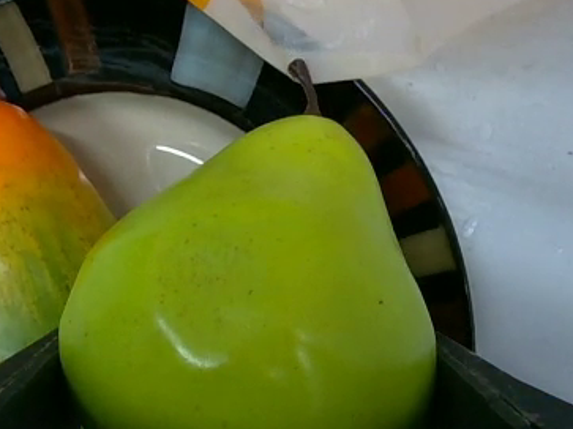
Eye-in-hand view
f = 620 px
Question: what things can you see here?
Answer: two fruits, a patterned plate, a white surface

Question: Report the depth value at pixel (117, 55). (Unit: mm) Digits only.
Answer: 186

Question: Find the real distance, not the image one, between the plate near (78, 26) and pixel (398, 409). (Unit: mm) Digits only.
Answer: 144

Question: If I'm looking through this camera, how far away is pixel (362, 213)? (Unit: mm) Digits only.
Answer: 117

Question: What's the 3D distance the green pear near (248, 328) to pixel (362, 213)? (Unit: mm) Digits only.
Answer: 33

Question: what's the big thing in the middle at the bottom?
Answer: a green pear

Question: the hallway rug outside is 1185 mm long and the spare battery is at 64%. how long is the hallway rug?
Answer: 1185 mm

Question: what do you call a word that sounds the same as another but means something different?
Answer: it's called a homophone, like pear and pair.

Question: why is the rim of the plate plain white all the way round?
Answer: it isn't, the rim is dark with coloured blocks

